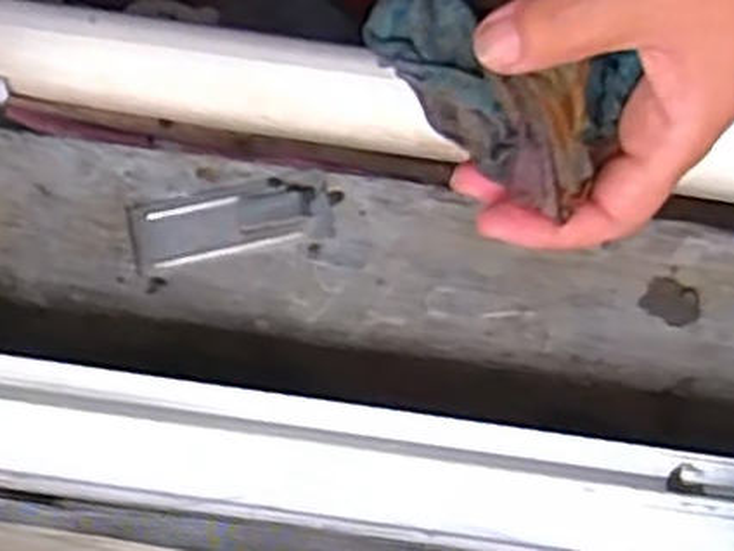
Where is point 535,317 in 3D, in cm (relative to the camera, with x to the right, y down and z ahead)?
(6.7, 1.7, 41.6)

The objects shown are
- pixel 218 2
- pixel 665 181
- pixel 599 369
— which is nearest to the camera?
pixel 665 181

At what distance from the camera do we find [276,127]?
0.470 metres

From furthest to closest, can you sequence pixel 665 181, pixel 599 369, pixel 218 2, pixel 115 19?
pixel 218 2, pixel 115 19, pixel 599 369, pixel 665 181

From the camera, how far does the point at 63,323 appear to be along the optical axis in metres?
0.408

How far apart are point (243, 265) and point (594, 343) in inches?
5.66

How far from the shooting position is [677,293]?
16.60 inches

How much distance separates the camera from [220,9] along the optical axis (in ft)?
3.283

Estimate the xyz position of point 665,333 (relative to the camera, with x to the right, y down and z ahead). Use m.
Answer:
(0.120, 0.023, 0.418)

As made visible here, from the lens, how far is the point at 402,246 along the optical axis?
1.386 ft

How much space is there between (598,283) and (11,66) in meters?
0.268

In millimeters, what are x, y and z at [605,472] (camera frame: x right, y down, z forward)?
(87, 72, 382)

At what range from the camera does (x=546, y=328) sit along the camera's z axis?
41.5 cm

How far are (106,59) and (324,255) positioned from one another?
0.132m

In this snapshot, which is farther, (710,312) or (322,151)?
(322,151)

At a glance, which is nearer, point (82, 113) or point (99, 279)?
point (99, 279)

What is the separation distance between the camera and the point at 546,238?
325mm

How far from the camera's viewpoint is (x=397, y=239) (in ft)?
1.390

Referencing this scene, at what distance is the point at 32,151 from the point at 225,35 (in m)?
0.096

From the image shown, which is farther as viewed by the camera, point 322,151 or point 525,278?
point 322,151

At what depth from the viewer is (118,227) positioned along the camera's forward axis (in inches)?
16.66

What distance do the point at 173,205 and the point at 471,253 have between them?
123 millimetres

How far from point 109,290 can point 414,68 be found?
16.8 centimetres
